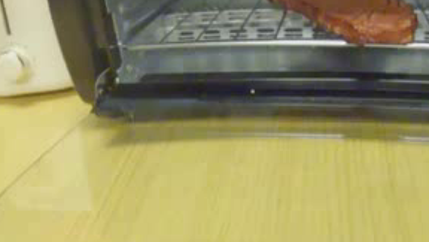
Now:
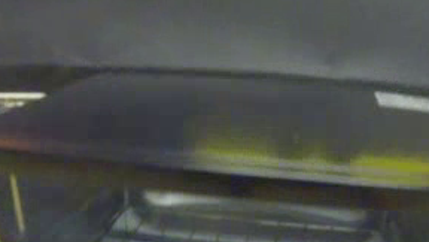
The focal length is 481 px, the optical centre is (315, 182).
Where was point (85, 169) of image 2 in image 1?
out of view
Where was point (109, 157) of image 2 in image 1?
out of view
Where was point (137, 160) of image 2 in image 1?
out of view
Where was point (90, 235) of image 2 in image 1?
out of view
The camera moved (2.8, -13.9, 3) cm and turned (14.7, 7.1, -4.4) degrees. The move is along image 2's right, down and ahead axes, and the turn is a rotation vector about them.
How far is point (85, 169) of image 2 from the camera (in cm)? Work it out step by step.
Match in image 1: out of view, so can't triangulate
Depth ≈ 18.3 cm
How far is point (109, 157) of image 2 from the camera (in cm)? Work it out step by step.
Match in image 1: out of view, so can't triangulate
Depth ≈ 18.2 cm
